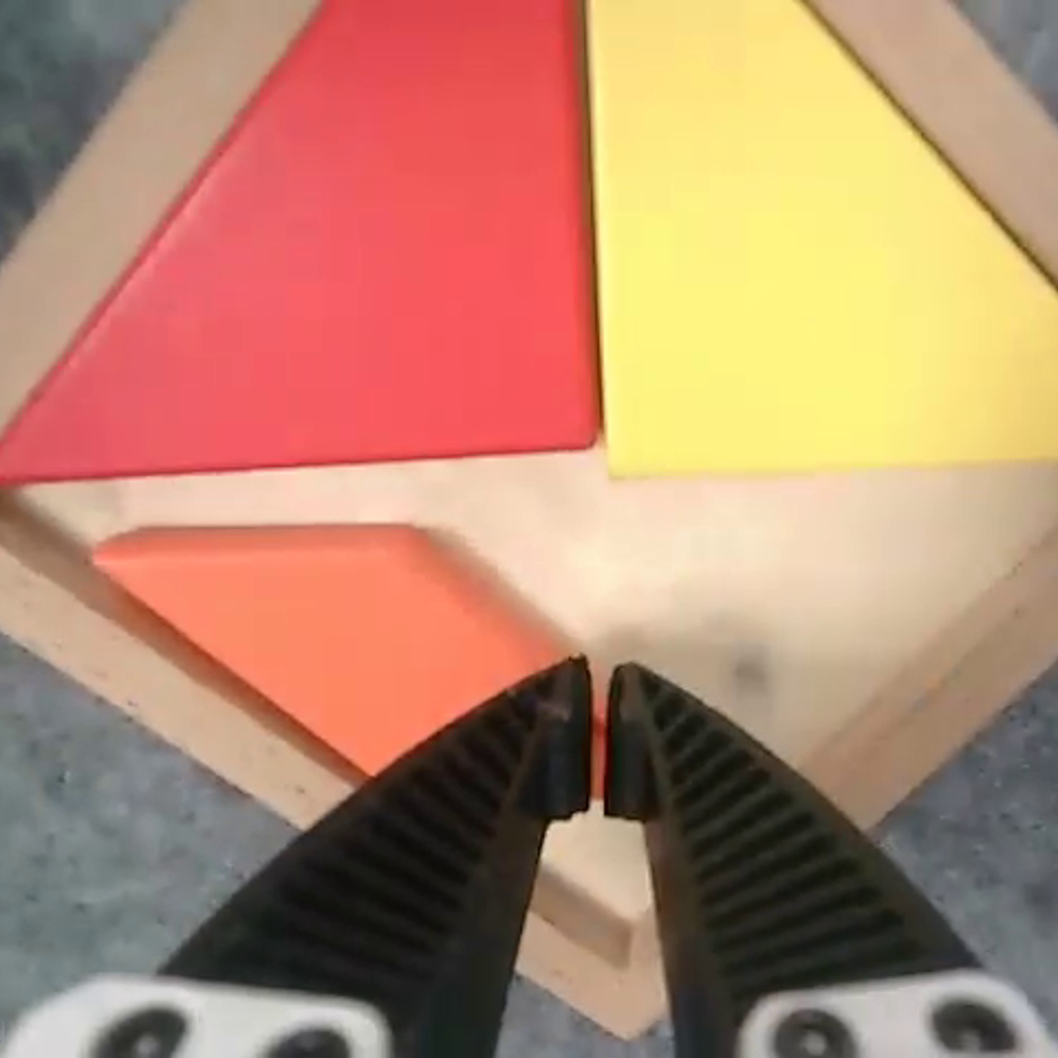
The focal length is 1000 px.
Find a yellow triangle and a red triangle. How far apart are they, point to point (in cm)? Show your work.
Yellow triangle: pixel (816, 265), depth ≈ 10.8 cm
Red triangle: pixel (378, 289), depth ≈ 10.8 cm
Difference across the image ≈ 4.7 cm
Depth difference = 10.8 - 10.8 = 0.0 cm
Total distance = √(difference across the image² + depth difference²) = √(4.7² + 0.0²) = 4.7 cm
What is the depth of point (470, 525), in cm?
12.3
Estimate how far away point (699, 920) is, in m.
0.086
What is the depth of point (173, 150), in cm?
10.3
